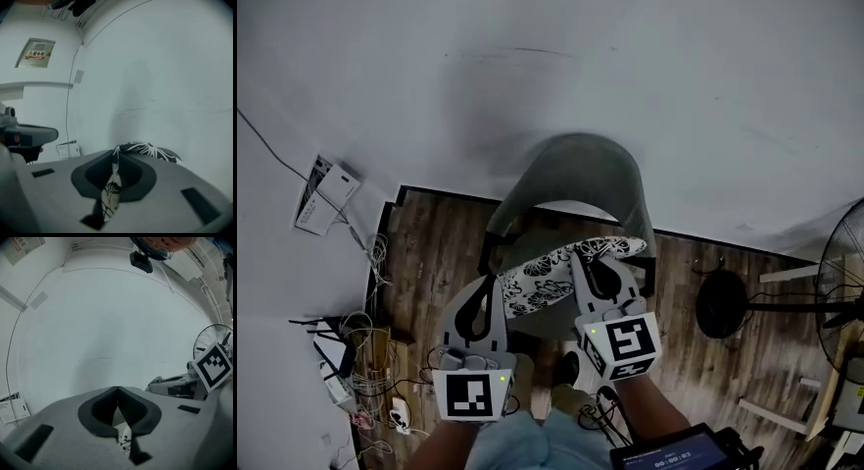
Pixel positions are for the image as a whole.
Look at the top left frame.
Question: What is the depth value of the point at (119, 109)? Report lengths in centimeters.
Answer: 51.1 cm, roughly.

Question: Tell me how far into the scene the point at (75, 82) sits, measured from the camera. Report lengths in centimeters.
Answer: The point at (75, 82) sits about 87.0 cm away.

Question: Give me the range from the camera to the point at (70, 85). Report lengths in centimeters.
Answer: 84.4 cm, roughly.

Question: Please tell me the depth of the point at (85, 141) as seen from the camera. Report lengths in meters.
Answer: Its depth is about 0.871 m.

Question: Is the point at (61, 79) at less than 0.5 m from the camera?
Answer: no

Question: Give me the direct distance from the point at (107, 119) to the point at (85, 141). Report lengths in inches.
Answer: Looks like 21.4 in.

